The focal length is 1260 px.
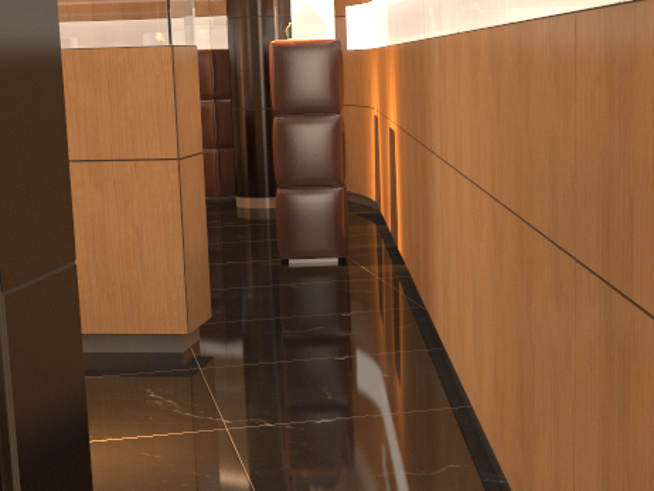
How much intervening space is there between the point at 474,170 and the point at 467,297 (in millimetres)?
546

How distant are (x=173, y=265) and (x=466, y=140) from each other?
1.95 meters

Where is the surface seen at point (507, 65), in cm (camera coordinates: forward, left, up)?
(350, -50, 50)

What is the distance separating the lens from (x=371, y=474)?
13.7 feet

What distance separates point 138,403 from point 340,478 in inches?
51.9

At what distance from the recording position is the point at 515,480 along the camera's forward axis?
3.56 metres

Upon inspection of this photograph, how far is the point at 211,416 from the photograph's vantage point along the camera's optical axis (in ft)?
16.2

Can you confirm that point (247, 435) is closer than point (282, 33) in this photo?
Yes

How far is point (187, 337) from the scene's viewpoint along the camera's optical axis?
241 inches

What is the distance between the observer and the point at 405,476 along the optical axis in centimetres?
413

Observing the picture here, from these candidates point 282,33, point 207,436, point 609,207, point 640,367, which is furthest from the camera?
point 282,33

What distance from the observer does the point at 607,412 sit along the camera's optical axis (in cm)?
239

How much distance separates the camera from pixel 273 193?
39.1 feet

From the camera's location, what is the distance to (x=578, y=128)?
2588 mm

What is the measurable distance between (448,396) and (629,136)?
3027 millimetres

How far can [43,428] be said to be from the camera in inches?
105

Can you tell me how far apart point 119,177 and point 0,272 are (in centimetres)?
348

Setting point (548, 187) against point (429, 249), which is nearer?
point (548, 187)

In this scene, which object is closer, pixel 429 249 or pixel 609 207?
pixel 609 207

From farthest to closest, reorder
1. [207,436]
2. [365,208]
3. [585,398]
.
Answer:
[365,208]
[207,436]
[585,398]

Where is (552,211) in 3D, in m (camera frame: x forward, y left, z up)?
(2.89, -0.52, 0.08)

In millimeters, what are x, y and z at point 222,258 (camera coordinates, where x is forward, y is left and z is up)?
(8961, 738, -93)

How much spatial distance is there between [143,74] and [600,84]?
3732mm
